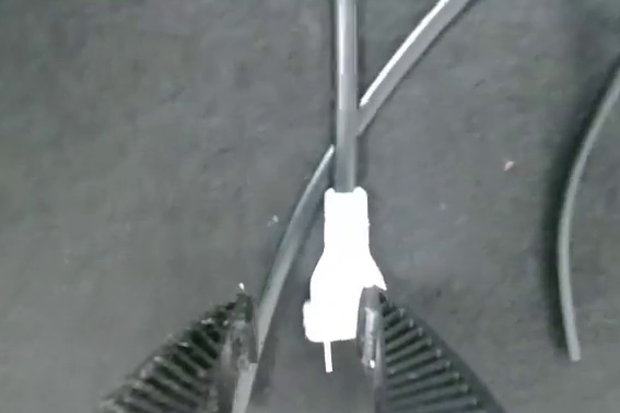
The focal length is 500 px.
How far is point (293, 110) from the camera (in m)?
0.114
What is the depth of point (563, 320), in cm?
13.8
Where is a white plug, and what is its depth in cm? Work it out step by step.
Location: (346, 270)
Opposite edges: (313, 273), (385, 287)
Apparent span = √((385 - 313)² + (287 - 273)²) = 73 px
Physical span ≈ 2.0 cm
Depth = focal length × physical span / apparent span = 500 × 2.0 / 73 = 13.7 cm
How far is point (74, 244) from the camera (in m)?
0.131
